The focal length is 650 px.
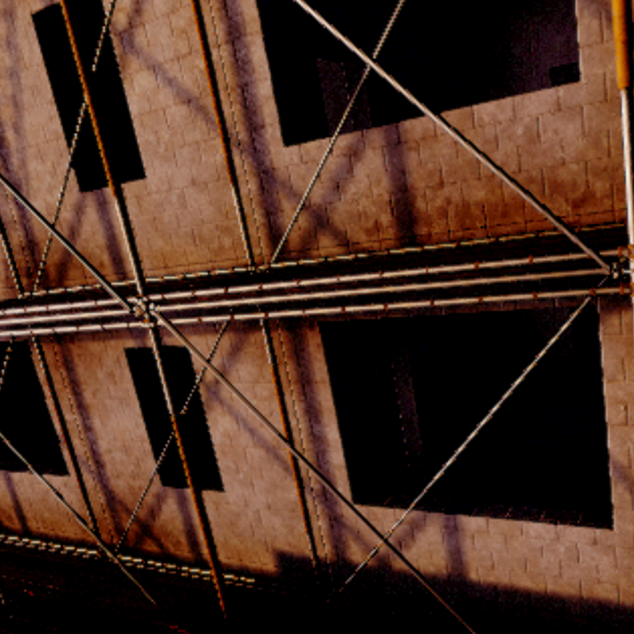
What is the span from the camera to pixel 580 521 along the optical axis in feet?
19.7

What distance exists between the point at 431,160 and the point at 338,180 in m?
1.00

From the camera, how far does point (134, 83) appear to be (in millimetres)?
7595

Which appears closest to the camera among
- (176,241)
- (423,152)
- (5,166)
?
(423,152)

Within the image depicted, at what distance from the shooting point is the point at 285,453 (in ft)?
25.4

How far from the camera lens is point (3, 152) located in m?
9.09

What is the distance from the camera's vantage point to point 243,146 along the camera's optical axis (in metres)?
7.01

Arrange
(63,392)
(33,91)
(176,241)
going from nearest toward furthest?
1. (176,241)
2. (33,91)
3. (63,392)

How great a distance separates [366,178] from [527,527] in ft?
12.6

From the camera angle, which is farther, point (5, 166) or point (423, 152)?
point (5, 166)

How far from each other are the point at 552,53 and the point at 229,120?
822 cm

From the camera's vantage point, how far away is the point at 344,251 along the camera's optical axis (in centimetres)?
664

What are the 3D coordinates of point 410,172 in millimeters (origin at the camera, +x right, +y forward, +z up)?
(890, 6049, 1315)

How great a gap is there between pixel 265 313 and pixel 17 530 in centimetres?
884

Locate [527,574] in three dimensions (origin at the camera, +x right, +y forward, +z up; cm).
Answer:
(220, 635, -269)

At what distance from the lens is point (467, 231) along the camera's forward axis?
5.87 m

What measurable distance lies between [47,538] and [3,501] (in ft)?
3.63

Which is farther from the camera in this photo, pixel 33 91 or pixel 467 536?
pixel 33 91

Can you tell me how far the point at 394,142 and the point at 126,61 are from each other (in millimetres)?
3361

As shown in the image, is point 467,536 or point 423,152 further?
point 467,536

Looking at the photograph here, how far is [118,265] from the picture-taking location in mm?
8478

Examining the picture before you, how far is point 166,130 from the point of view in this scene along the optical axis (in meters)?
7.51

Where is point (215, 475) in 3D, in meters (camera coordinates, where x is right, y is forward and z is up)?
(-1.81, 11.80, -2.92)
